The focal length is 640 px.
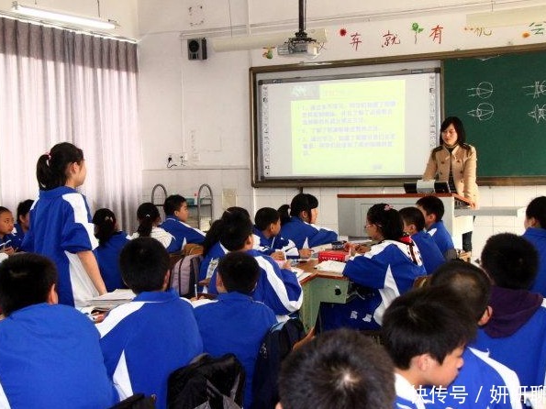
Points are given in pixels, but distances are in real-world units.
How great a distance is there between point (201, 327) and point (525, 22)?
3474mm

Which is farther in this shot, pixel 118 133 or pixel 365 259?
pixel 118 133

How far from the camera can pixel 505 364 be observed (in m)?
2.03

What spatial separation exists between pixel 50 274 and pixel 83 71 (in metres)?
5.02

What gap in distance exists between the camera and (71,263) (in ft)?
9.68

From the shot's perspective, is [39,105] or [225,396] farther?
[39,105]

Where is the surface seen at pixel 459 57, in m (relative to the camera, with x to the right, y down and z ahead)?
(1.69, -1.34, 5.76)

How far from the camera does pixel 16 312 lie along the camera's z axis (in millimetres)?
1756

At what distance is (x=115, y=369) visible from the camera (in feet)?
6.65

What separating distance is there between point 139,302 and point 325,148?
4531 millimetres

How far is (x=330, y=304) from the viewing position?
13.6ft

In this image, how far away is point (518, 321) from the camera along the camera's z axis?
2.01 m

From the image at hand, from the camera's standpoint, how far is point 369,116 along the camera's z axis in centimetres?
623

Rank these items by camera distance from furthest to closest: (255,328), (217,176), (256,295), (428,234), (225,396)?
1. (217,176)
2. (428,234)
3. (256,295)
4. (255,328)
5. (225,396)

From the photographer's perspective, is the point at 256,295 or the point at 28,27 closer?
the point at 256,295

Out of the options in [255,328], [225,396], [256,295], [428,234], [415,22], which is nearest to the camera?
[225,396]

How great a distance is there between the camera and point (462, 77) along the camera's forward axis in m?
5.78

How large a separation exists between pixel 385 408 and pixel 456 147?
14.6 feet

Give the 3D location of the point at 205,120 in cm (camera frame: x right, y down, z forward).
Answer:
(-74, -92, 701)

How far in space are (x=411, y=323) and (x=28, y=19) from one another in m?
5.55

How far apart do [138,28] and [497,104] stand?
401 cm

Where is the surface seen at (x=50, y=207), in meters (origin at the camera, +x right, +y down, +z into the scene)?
(-1.00, 0.01, 2.88)

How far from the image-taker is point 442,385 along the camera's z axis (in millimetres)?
1540
